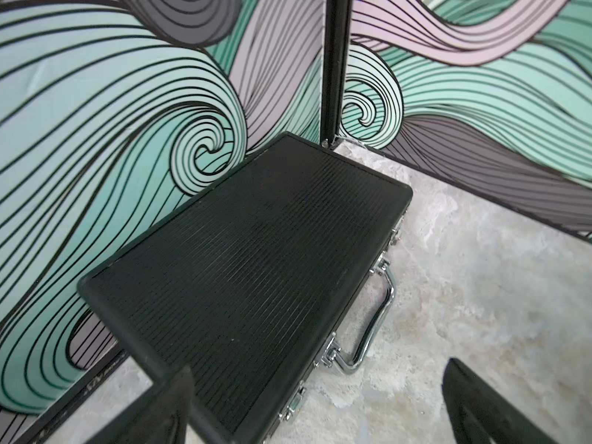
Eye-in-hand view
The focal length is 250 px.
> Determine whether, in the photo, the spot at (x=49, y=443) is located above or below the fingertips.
below
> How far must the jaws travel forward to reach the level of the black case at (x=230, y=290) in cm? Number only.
11
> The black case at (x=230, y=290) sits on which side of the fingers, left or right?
left
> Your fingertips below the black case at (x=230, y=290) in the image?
yes
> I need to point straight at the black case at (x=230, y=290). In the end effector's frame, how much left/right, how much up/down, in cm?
8 to the left, then 6 down
